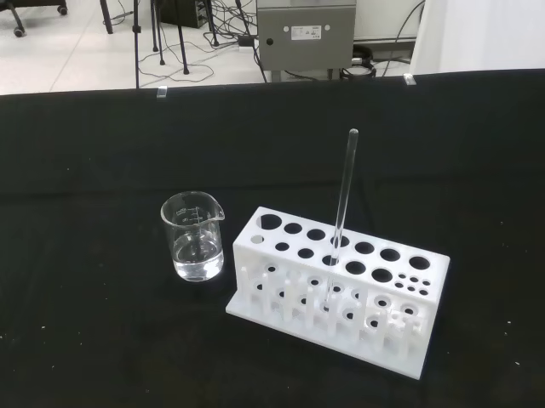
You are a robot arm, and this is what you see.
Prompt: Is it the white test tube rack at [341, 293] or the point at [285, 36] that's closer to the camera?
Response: the white test tube rack at [341, 293]

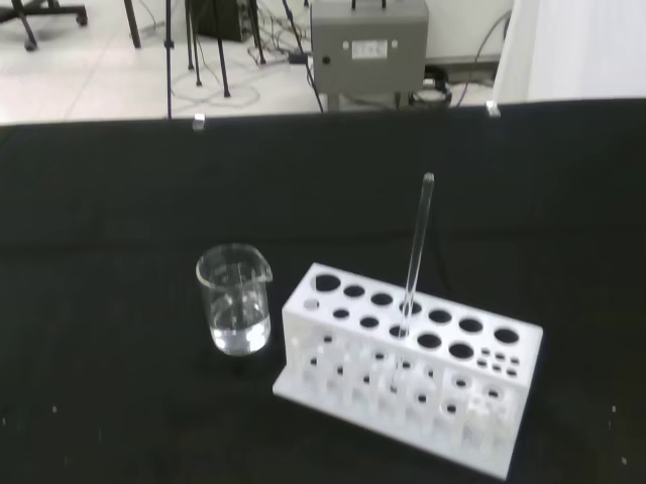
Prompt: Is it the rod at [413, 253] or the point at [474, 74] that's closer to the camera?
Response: the rod at [413, 253]

